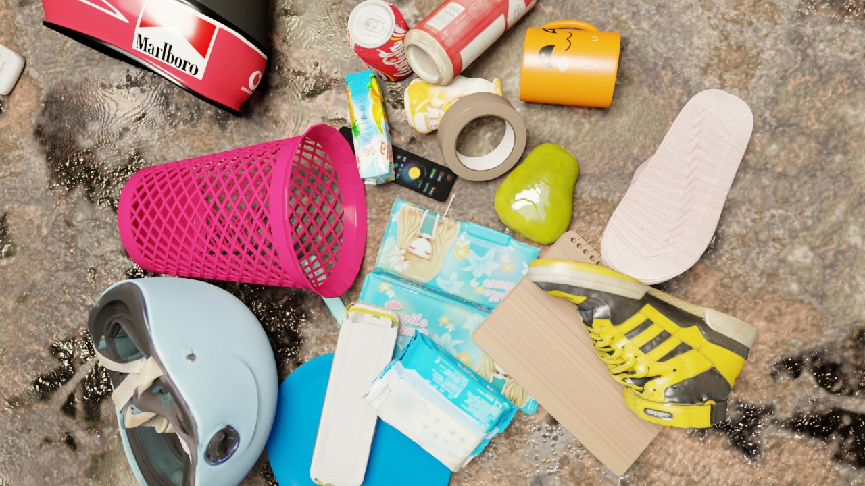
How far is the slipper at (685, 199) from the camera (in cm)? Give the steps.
Edges: (729, 93), (637, 279)
Actual size across the line of sight ~ 22.0 cm
Size in the image = sqrt((729 - 637)**2 + (279 - 93)**2) = 208 px
Focal length ~ 620 px
Distance = focal length * actual size / size in the image = 620 * 22.0 / 208 = 65.6 cm
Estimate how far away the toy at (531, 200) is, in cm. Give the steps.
Edges: (543, 143), (542, 244)
Actual size across the line of sight ~ 11.1 cm
Size in the image = sqrt((543 - 542)**2 + (244 - 143)**2) = 101 px
Distance = focal length * actual size / size in the image = 620 * 11.1 / 101 = 68.1 cm
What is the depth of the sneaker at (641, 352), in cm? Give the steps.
Edges: (528, 273), (747, 358)
Actual size across the line of sight ~ 22.7 cm
Size in the image = sqrt((747 - 528)**2 + (358 - 273)**2) = 235 px
Distance = focal length * actual size / size in the image = 620 * 22.7 / 235 = 59.9 cm
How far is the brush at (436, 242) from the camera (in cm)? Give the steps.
Edges: (445, 214), (411, 278)
Actual size across the line of sight ~ 8.5 cm
Size in the image = sqrt((445 - 411)**2 + (278 - 214)**2) = 72 px
Distance = focal length * actual size / size in the image = 620 * 8.5 / 72 = 73.2 cm
